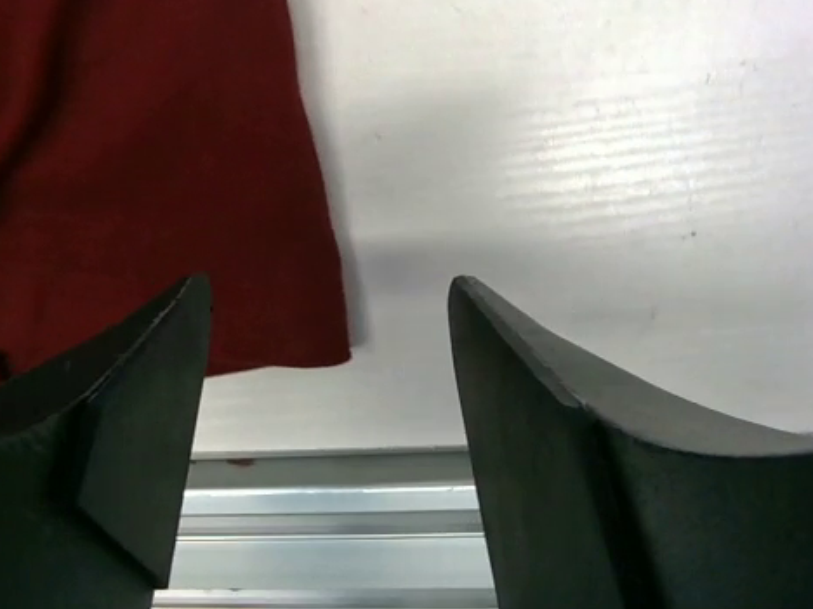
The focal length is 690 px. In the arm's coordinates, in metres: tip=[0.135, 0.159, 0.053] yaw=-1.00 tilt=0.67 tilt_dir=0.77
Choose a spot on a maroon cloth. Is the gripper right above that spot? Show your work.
Maroon cloth: at (37, 118)
Going straight down, the gripper lands at: (356, 240)
Offset right in the picture: about -0.086 m
Offset up in the picture: about 0.034 m
Picture right, in the arm's axes = (cos(yaw), sin(yaw)) = (cos(-1.00), sin(-1.00)) = (0.540, -0.841)
Picture up, in the arm's axes = (-sin(yaw), cos(yaw)) = (0.841, 0.540)
Move = offset right * picture right + offset up * picture up = -0.086 * (0.540, -0.841) + 0.034 * (0.841, 0.540) = (-0.018, 0.091) m
Target = tip + move = (0.135, 0.159) + (-0.018, 0.091) = (0.117, 0.250) m
Length of the move = sqrt((-0.018)^2 + 0.091^2) = 0.093 m
Lined up (within 0.02 m)? 0.093 >= 0.02, so no
